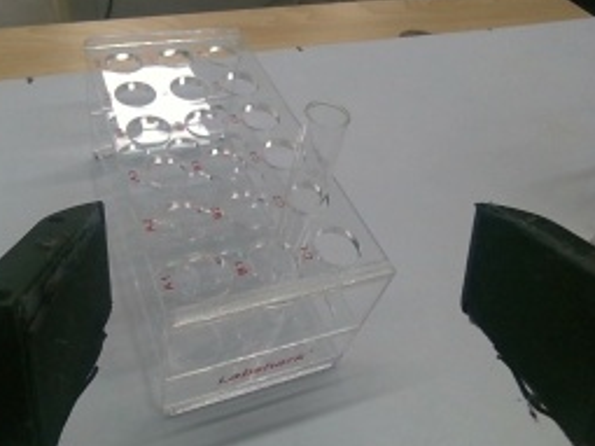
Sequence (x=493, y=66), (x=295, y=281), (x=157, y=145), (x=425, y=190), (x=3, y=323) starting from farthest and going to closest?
(x=493, y=66) → (x=425, y=190) → (x=157, y=145) → (x=295, y=281) → (x=3, y=323)

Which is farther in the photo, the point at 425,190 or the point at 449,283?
the point at 425,190

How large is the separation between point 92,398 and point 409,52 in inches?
14.17

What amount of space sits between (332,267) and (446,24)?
43.5 centimetres

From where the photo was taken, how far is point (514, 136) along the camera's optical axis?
377mm

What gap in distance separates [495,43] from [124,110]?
379 mm

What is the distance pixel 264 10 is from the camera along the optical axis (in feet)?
1.555

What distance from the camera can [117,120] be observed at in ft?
0.646

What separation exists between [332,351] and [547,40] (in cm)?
41.7

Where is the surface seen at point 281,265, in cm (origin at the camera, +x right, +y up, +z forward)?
(-0.6, -1.4, 16.8)

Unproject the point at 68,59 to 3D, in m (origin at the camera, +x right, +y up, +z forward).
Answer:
(-0.173, 0.124, 0.365)

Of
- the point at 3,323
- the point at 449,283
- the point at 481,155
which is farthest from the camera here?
the point at 481,155

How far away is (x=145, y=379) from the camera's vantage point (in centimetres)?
20.1

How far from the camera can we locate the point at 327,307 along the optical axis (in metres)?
0.177

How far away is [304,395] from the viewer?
0.699ft

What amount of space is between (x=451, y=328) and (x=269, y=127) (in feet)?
0.430

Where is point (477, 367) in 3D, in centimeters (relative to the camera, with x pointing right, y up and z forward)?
(8.1, -6.6, 24.3)

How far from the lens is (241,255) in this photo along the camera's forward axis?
0.548ft

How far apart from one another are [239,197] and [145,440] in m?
0.099

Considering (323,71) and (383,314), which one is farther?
(323,71)

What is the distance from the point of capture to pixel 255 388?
20.8 centimetres

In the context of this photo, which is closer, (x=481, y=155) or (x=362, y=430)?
(x=362, y=430)

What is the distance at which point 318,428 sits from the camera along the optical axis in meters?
0.206
